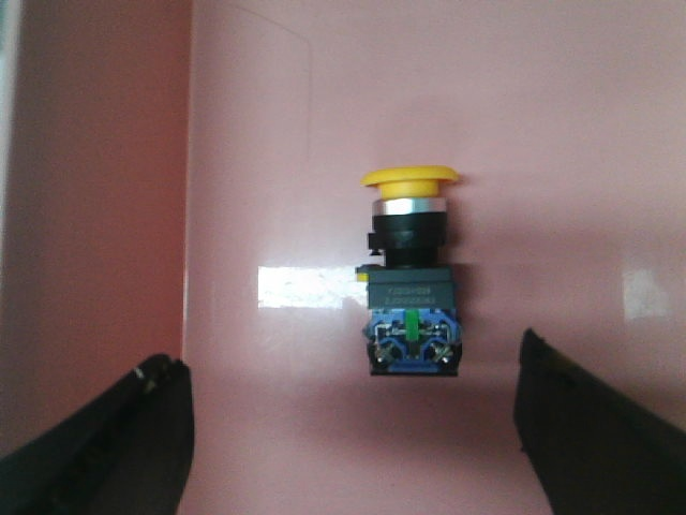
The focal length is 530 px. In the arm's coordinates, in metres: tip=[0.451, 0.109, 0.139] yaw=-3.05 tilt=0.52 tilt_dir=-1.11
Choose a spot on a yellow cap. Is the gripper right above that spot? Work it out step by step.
Yellow cap: at (405, 181)
Spot straight below the gripper: (396, 355)
Gap right in the image ~ 0.006 m
Gap up in the image ~ 0.064 m
Image right, in the arm's axes = (cos(yaw), sin(yaw)) = (cos(-3.05), sin(-3.05)) = (-0.996, -0.091)
Image up, in the arm's axes = (-sin(yaw), cos(yaw)) = (0.091, -0.996)
Move = gap right * image right + gap up * image up = 0.006 * (-0.996, -0.091) + 0.064 * (0.091, -0.996) = (0.000, -0.064) m
New position = tip + move = (0.451, 0.109) + (0.000, -0.064) = (0.451, 0.045) m
Length of the move = sqrt(0.000**2 + (-0.064)**2) = 0.064 m
Lined up (within 0.02 m)? 0.064 >= 0.02, so no
